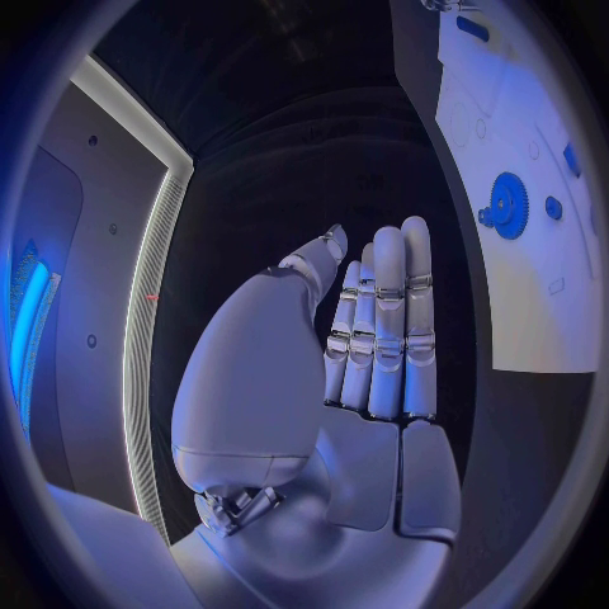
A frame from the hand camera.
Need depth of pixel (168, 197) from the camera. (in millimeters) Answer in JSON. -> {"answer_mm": 1145}
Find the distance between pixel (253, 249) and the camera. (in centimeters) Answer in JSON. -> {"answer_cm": 73.3}
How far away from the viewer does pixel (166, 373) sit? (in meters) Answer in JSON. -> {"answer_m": 0.897}
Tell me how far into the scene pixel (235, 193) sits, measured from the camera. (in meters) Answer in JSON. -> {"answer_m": 0.879}
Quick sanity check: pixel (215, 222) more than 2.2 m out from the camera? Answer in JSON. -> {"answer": false}
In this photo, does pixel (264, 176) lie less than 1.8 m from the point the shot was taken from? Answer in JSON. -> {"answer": true}
